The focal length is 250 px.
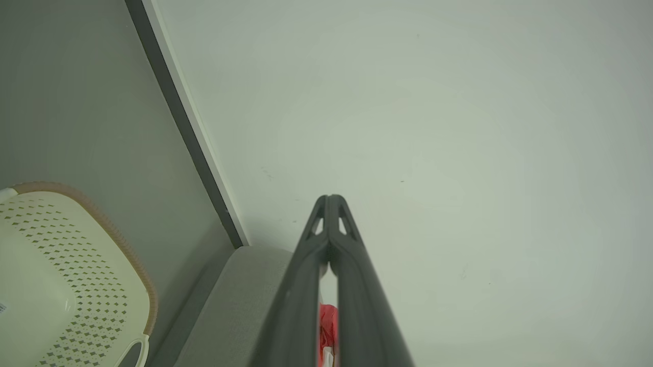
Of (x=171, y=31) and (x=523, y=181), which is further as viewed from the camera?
(x=523, y=181)

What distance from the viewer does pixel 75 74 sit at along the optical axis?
41.1 cm

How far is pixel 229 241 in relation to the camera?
2.750 ft

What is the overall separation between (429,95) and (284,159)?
1.260 ft

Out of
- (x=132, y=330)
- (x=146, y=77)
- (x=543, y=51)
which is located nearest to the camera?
(x=132, y=330)

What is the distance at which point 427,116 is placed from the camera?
22.62 inches

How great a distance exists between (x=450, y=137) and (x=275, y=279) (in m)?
0.574

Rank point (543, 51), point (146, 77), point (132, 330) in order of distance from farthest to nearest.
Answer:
point (146, 77), point (543, 51), point (132, 330)

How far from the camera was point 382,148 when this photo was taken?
63.4 centimetres

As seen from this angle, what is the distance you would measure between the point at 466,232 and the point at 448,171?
201 millimetres

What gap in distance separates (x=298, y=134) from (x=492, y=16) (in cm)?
46.9

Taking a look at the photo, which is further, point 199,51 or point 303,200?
point 303,200

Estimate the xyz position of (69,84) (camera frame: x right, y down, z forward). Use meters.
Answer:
(-0.454, -0.192, 0.401)

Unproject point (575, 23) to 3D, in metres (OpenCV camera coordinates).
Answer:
(0.468, -0.323, 0.433)

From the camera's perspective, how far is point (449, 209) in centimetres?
65.7

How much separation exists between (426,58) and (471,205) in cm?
38.1

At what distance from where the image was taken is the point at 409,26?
487 mm

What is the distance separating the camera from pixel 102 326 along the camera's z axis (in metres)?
0.381

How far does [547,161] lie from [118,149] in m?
0.939

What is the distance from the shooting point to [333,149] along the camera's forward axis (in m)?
0.639

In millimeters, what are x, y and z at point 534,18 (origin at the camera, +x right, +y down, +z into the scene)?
(401, -341, 453)

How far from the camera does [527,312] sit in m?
0.809

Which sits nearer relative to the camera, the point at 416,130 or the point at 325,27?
the point at 325,27
